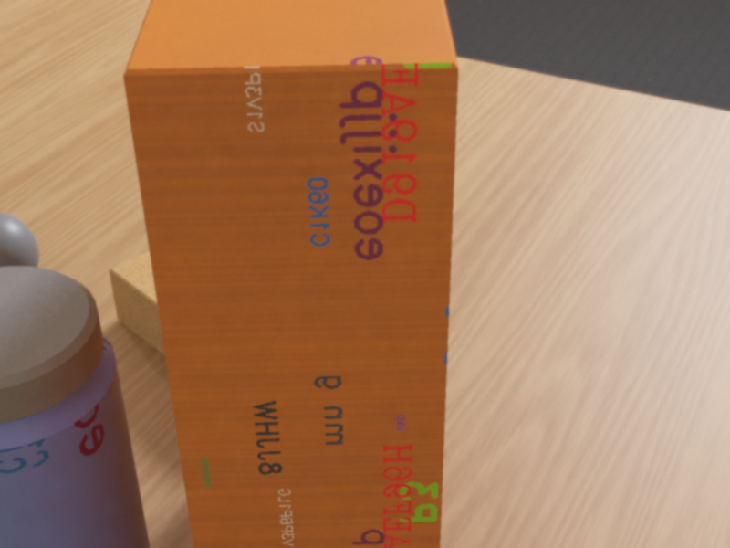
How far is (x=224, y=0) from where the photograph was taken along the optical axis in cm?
20.7

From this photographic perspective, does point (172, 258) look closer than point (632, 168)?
Yes

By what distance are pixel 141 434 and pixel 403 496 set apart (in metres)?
0.22

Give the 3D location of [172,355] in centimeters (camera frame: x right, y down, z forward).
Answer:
(-3.8, 1.6, 21.6)

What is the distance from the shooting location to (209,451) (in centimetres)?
23.1

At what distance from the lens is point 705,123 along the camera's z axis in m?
0.65

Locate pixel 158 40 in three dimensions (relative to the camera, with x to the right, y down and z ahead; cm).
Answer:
(-3.6, -4.0, 19.2)

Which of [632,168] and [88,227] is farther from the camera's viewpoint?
[632,168]

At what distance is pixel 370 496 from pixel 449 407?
21.4 centimetres

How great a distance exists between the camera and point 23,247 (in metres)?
0.50

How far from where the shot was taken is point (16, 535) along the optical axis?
305 millimetres

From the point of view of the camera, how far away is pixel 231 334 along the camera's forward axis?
0.21 metres

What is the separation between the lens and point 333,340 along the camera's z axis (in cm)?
21.5

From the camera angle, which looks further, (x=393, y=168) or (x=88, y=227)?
(x=88, y=227)

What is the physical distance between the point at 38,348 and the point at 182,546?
13.1cm

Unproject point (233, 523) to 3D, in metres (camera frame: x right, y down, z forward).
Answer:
(-0.029, 0.055, 0.244)

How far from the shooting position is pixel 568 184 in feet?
1.95

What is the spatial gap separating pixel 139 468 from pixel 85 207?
0.658ft

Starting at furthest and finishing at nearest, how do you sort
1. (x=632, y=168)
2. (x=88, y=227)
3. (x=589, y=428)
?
(x=632, y=168)
(x=88, y=227)
(x=589, y=428)

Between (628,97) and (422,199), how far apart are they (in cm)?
51.5

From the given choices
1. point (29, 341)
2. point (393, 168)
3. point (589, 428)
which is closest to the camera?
point (393, 168)

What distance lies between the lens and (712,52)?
8.929ft
